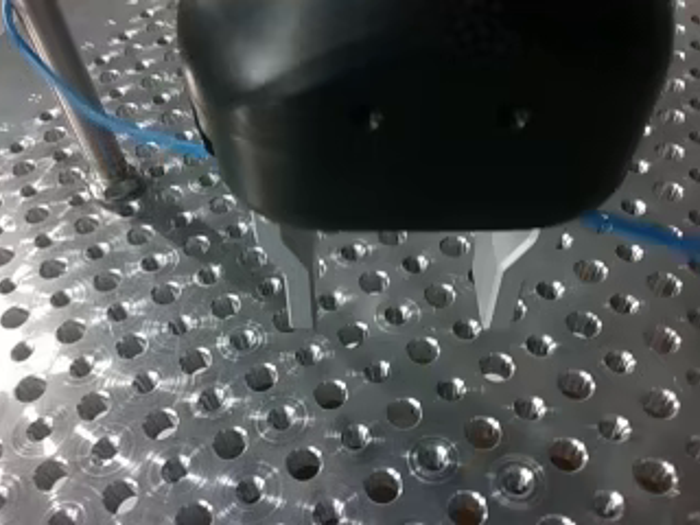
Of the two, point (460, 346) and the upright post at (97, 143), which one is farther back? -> the upright post at (97, 143)
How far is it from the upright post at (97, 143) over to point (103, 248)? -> 3 cm
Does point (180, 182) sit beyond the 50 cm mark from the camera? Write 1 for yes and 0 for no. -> 0
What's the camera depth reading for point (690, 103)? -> 24 cm
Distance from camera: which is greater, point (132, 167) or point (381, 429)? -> point (132, 167)
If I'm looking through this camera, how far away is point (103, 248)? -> 22 cm
